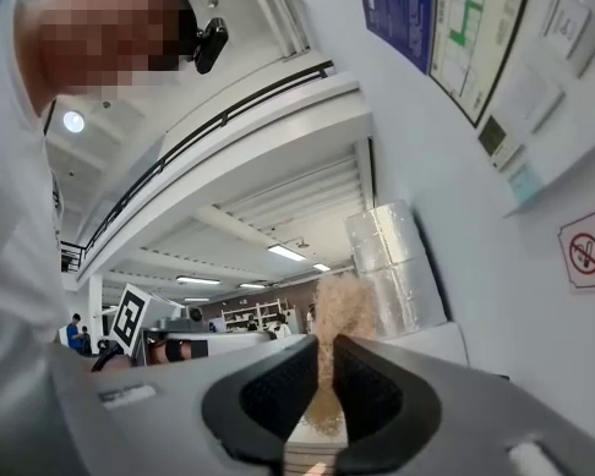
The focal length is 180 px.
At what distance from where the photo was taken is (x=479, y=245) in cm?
38.1

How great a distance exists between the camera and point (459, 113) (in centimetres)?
27.0

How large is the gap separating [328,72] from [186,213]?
7.429 feet

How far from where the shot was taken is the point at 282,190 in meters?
2.258

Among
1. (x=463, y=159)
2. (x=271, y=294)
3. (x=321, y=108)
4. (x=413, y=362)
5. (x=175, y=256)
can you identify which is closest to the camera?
(x=413, y=362)

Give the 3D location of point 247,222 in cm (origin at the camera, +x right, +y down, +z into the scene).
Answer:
(-75.8, -24.2, 282.8)

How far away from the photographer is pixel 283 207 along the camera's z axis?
2625 mm

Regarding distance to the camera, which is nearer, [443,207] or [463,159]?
[463,159]

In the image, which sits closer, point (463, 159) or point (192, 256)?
point (463, 159)

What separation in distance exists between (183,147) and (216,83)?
61.76 inches

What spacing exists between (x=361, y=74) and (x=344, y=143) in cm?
53.5

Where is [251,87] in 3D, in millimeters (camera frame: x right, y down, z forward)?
(-809, -2381, 2503)

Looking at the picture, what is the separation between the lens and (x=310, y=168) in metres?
1.964

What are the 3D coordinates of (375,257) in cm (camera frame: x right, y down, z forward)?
(39.5, 10.1, 88.5)

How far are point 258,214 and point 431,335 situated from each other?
2.488 metres

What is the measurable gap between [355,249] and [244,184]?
120.2cm

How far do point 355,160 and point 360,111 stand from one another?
844mm

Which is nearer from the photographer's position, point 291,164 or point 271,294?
point 291,164

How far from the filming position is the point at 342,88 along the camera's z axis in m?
1.152

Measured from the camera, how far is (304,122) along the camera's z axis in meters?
1.274

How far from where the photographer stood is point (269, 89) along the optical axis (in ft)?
6.408

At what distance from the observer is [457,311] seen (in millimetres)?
595

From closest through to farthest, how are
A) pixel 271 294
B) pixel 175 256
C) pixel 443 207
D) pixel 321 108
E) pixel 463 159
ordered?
pixel 463 159
pixel 443 207
pixel 321 108
pixel 175 256
pixel 271 294
